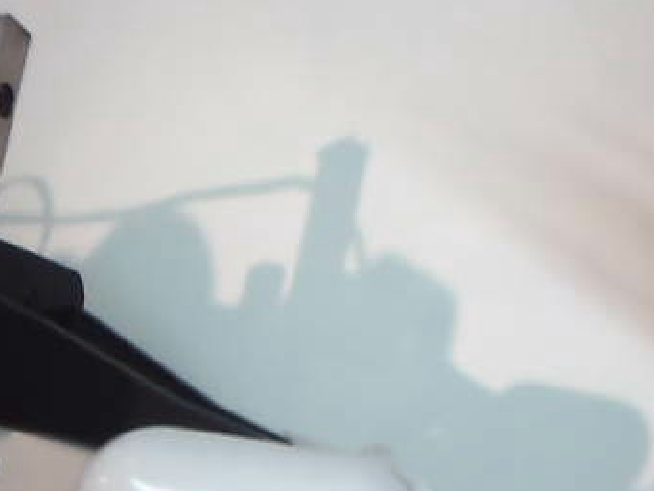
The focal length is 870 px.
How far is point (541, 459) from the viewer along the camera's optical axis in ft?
0.729

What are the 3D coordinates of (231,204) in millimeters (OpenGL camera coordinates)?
(-34, 15, -317)

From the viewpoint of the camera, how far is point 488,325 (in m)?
0.244

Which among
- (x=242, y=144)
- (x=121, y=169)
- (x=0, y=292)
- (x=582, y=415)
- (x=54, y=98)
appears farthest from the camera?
(x=54, y=98)

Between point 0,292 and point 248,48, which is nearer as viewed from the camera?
point 0,292

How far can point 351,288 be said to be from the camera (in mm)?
275

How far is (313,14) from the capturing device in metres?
0.324

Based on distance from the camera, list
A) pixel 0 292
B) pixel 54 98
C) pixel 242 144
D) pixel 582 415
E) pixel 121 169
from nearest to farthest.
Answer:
pixel 0 292
pixel 582 415
pixel 242 144
pixel 121 169
pixel 54 98

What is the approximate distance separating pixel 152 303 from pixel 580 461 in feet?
0.559

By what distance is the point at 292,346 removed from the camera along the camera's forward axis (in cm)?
28.1

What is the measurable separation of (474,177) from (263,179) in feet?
0.271

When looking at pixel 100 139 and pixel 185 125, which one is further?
pixel 100 139

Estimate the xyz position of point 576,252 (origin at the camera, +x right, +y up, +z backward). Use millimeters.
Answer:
(68, -2, -236)

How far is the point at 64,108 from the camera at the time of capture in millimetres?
392

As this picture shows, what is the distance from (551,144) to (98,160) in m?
0.196

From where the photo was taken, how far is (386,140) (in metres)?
0.286

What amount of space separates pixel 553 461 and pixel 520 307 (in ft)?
0.143

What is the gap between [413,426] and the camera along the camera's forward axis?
0.247 metres

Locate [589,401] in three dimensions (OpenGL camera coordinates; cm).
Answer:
(6.8, -4.0, -22.0)

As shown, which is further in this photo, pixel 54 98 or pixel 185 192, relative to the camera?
pixel 54 98

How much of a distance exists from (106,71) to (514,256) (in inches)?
8.43

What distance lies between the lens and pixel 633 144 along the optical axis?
0.237 meters

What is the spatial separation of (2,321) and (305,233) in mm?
159
